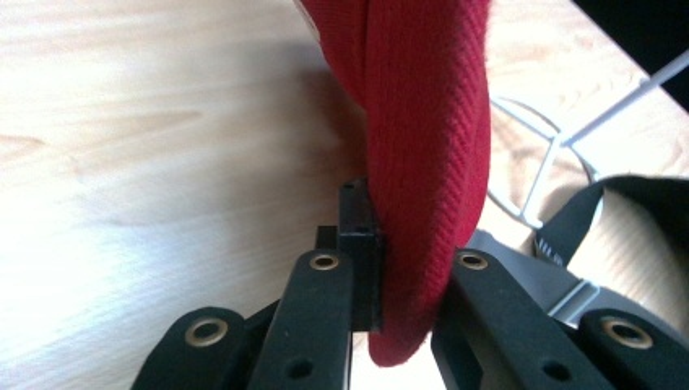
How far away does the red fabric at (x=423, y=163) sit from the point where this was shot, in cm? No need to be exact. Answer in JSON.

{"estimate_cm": 7}

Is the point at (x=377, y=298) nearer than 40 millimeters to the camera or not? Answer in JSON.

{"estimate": false}

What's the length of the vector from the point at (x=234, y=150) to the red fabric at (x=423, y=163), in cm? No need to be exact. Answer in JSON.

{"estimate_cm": 14}

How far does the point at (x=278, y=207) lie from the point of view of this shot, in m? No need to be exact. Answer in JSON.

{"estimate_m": 0.18}

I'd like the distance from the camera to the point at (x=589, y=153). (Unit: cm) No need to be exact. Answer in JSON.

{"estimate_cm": 31}

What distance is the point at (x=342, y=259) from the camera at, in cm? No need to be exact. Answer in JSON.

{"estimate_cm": 8}

